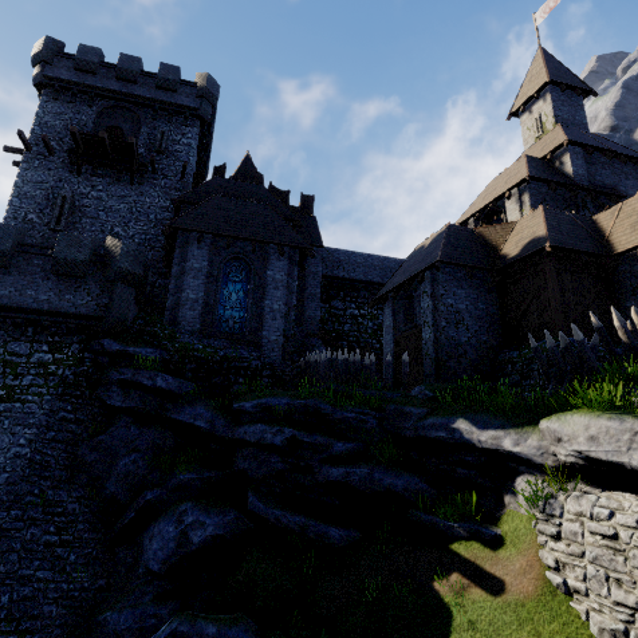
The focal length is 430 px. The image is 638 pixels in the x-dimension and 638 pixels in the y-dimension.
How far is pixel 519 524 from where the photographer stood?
1105 centimetres

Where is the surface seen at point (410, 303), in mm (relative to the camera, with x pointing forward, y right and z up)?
(23154, 4772, 925)

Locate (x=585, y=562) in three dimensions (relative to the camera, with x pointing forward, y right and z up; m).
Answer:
(9.31, 5.17, -4.71)

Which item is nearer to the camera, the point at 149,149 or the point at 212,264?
the point at 212,264

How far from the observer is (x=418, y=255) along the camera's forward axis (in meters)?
23.6

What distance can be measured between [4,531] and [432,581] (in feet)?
47.5

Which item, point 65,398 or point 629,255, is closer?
point 65,398

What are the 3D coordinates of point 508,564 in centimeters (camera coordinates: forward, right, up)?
(1058, 423, -549)

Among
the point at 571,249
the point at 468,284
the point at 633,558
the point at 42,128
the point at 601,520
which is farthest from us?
the point at 42,128

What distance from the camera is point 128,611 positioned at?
1320 centimetres

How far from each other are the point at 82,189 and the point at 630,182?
32.7 m

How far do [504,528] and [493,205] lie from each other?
1960 cm

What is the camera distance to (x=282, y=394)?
15857 millimetres

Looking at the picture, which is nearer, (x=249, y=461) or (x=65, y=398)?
(x=249, y=461)

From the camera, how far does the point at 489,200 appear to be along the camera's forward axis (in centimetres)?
2625

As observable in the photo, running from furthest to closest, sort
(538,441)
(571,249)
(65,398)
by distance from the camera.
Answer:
(571,249) > (65,398) > (538,441)

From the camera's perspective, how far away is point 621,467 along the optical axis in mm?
9099

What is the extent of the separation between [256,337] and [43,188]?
16.2m

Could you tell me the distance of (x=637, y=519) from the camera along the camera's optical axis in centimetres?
860

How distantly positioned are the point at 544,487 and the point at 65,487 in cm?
1585

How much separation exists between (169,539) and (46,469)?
6.27m

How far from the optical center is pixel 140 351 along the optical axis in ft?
55.0

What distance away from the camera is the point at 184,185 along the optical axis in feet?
86.0
